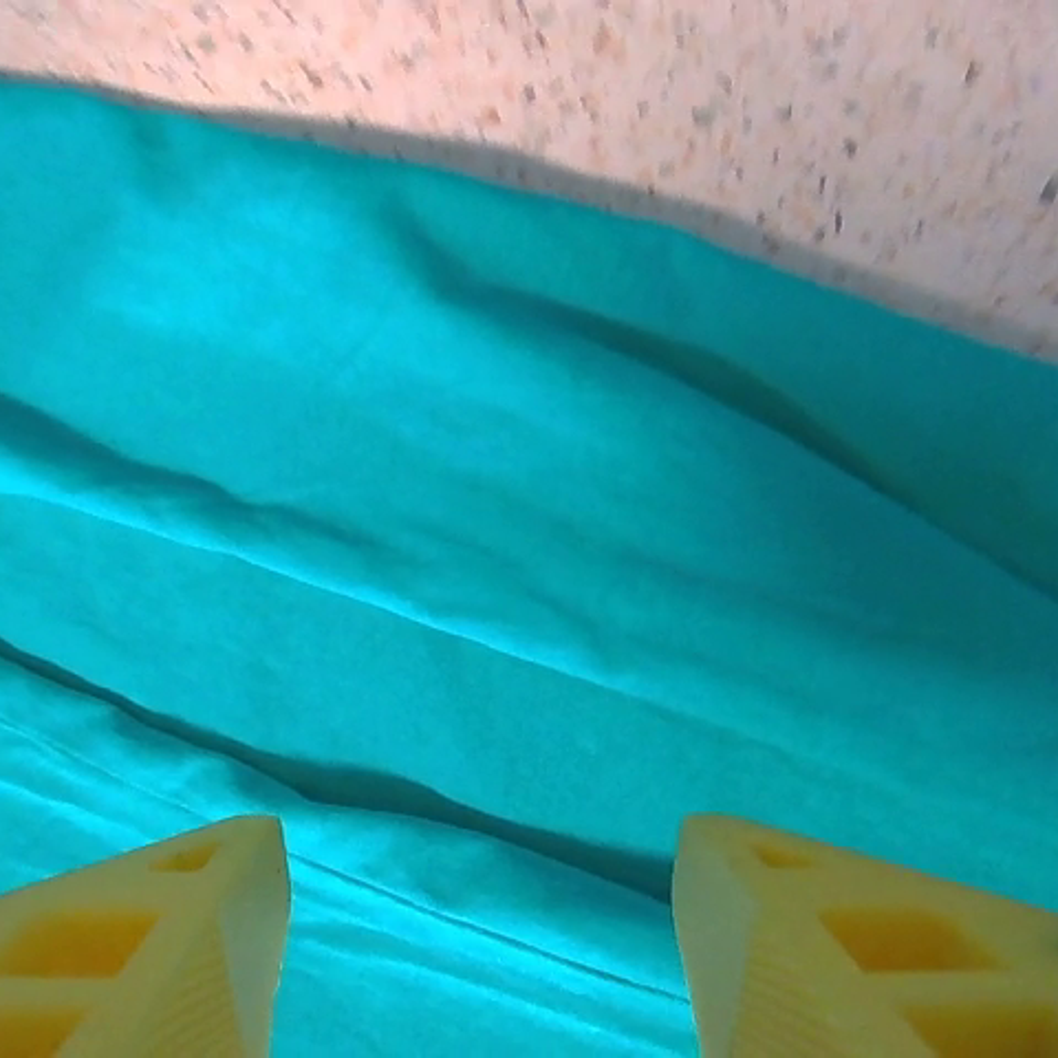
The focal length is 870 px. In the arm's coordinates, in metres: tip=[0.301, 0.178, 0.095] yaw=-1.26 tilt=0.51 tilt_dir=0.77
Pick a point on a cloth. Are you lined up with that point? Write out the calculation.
Cloth: pixel (466, 527)
Going straight down, the gripper lands at: (576, 710)
Offset right in the image ≈ -0.021 m
Offset up in the image ≈ 0.036 m
Image right, in the arm's axes = (cos(yaw), sin(yaw)) = (cos(-1.26), sin(-1.26)) = (0.306, -0.952)
Image up, in the arm's axes = (-sin(yaw), cos(yaw)) = (0.952, 0.306)
Move = offset right · image right + offset up · image up = -0.021 · (0.306, -0.952) + 0.036 · (0.952, 0.306) = (0.028, 0.031) m
Goal = tip + move = (0.301, 0.178) + (0.028, 0.031) = (0.329, 0.209) m
Length of the move = √(0.028² + 0.031²) = 0.042 m
Lined up (within 0.02 m)? 0.042 ≥ 0.02, so no
